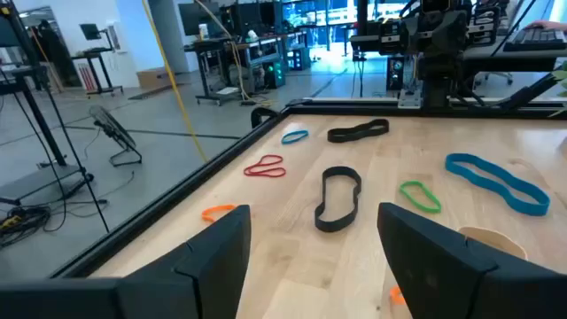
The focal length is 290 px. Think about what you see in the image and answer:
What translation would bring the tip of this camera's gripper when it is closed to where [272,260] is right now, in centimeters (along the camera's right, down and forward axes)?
(-2.4, 8.5, 19.7)

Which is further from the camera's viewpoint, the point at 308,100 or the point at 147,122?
the point at 147,122

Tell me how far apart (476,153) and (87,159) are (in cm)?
353.3

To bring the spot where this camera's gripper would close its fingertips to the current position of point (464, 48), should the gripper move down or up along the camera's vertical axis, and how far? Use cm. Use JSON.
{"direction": "up", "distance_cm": 20.9}

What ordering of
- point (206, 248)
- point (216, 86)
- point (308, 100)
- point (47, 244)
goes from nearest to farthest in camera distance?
point (206, 248)
point (308, 100)
point (47, 244)
point (216, 86)

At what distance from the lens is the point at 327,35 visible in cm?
517.1

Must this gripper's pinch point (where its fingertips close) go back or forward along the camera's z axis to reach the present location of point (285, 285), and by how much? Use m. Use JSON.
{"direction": "forward", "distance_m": 0.165}

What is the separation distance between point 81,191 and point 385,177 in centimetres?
272.3

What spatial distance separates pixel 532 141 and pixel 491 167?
0.153m

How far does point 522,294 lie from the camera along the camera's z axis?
48 mm

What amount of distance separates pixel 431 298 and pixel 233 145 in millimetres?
532

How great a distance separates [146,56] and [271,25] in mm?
2969

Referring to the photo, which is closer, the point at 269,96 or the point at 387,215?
the point at 387,215

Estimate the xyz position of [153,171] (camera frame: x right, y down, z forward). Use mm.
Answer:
(-1205, 82, 2609)

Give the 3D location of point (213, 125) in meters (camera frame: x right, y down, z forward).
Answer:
(-0.927, -0.473, 3.659)

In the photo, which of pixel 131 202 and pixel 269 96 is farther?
pixel 269 96

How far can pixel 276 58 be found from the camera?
201.09 inches

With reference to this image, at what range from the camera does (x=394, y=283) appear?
0.264 m

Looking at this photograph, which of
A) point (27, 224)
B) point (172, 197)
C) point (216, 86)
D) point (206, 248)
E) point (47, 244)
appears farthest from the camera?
point (216, 86)

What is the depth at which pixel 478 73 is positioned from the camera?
106.6 cm

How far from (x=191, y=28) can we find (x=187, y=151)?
7.635ft

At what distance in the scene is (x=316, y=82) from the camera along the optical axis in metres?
4.974

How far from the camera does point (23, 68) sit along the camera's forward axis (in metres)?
2.042

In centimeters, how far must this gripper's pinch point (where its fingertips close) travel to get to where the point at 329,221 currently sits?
25.8

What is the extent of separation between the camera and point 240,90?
15.880 ft

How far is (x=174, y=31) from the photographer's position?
18.361ft

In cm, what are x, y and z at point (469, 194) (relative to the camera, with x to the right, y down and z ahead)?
(24.1, 4.2, 37.5)
